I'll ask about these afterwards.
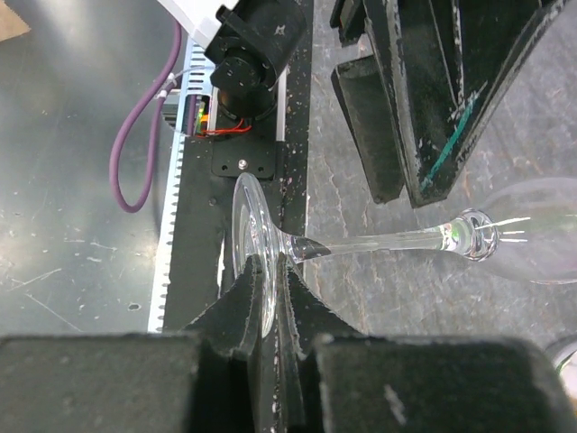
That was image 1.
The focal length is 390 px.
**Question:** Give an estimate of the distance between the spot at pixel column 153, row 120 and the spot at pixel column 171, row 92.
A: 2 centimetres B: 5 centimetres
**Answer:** B

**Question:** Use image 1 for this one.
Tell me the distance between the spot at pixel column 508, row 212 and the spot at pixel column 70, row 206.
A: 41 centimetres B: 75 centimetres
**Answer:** A

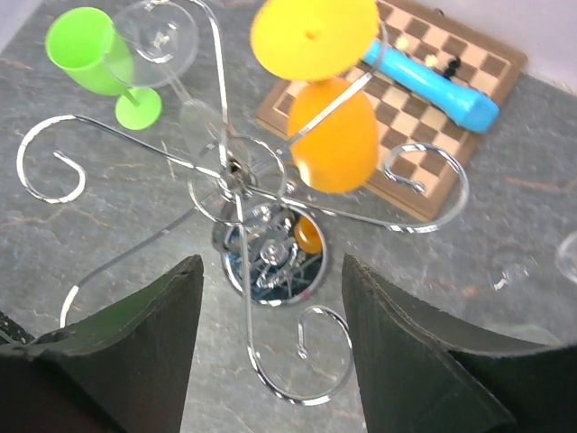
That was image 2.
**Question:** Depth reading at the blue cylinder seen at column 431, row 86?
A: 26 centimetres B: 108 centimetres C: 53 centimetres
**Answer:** C

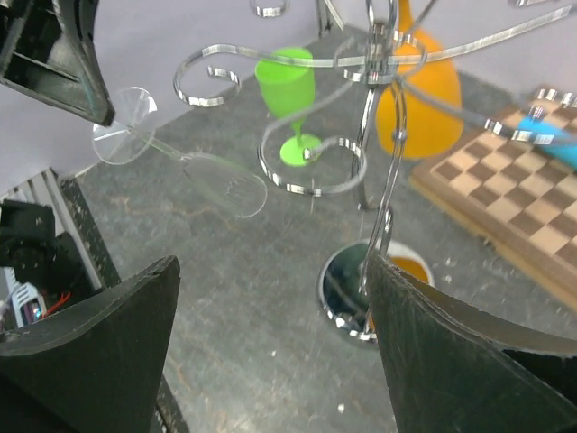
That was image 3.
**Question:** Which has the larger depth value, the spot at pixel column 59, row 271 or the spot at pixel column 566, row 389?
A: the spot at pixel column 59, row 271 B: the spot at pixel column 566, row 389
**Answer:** A

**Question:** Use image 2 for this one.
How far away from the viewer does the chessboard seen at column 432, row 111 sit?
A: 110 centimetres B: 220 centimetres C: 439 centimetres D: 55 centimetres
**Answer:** D

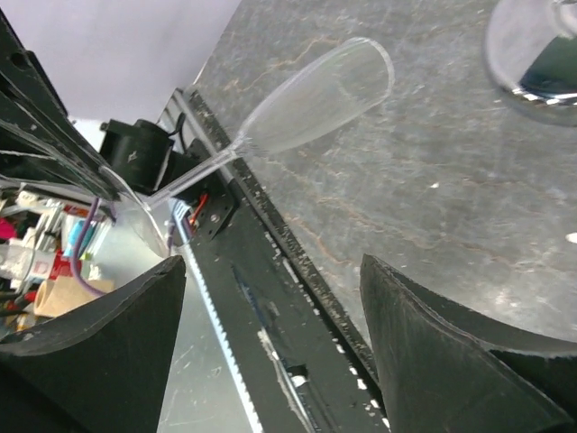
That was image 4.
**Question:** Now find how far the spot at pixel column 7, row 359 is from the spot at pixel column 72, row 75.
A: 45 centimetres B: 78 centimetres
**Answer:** B

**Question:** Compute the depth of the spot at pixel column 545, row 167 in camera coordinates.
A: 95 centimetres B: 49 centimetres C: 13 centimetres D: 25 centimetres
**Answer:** D

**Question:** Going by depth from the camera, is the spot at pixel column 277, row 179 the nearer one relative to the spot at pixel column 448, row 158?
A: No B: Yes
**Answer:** A

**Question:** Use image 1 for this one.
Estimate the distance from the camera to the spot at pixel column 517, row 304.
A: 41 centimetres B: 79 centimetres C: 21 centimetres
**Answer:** A

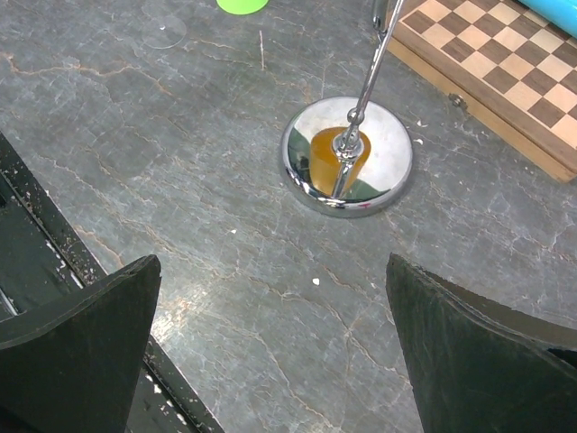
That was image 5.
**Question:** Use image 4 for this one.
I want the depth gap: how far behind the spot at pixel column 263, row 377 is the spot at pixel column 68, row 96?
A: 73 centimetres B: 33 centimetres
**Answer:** B

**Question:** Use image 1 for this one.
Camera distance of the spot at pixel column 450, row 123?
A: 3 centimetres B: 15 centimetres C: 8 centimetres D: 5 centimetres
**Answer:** B

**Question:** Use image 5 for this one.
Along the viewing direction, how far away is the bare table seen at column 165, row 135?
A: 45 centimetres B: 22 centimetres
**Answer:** A

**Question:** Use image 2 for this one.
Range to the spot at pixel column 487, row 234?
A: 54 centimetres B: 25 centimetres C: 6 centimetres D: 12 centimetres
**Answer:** A

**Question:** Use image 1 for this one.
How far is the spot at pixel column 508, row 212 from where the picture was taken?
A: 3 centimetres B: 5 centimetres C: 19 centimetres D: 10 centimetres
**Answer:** C

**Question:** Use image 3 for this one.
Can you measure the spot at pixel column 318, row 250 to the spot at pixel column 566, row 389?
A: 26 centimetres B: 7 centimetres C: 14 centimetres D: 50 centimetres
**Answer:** D

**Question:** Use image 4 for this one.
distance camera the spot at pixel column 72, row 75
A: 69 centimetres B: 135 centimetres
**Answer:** A

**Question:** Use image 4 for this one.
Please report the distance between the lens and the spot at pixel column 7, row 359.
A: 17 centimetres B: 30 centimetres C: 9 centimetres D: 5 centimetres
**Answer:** D

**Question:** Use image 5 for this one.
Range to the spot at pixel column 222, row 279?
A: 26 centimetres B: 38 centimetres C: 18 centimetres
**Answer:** B

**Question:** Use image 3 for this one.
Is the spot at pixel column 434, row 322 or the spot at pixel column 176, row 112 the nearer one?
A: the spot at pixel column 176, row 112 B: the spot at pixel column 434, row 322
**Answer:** B

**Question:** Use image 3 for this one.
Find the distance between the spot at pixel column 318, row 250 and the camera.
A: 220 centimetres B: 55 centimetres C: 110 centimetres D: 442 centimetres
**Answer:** B

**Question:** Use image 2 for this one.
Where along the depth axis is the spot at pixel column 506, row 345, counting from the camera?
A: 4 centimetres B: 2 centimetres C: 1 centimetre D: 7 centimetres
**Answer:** D

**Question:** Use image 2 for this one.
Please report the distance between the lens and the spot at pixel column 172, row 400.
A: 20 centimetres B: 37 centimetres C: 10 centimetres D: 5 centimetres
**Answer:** C

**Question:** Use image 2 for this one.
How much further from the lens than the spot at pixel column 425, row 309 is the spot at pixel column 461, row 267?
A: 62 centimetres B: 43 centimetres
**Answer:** B

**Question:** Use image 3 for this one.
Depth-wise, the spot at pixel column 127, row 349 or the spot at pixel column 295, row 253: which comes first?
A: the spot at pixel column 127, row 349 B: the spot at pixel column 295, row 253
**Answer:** A

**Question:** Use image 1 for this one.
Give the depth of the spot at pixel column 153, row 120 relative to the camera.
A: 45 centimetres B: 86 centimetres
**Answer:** A

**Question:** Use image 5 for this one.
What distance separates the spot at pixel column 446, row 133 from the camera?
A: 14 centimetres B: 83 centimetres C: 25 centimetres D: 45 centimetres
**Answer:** D

